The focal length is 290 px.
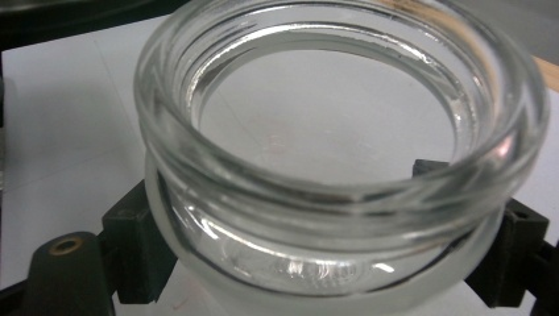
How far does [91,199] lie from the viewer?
22.4 centimetres

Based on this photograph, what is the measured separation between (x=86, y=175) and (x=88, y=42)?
0.237 metres

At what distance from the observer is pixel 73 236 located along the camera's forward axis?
64mm

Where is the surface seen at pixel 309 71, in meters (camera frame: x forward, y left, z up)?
(0.329, -0.035, 0.099)

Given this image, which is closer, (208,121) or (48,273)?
(48,273)

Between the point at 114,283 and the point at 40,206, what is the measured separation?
0.215 m

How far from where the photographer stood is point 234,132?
0.265 m

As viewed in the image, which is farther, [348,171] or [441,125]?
[441,125]

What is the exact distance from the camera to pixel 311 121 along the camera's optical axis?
0.277 meters

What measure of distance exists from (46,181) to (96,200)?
5.4 centimetres

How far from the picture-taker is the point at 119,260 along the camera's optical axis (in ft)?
0.216

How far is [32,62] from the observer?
0.347 metres

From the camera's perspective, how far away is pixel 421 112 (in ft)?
0.959

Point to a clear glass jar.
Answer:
(343, 163)

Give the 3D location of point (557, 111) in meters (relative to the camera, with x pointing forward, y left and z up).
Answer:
(0.291, -0.284, 0.048)

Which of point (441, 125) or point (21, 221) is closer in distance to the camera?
point (21, 221)

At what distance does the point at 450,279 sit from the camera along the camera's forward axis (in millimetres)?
70

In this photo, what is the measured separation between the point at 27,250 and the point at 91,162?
0.263 feet
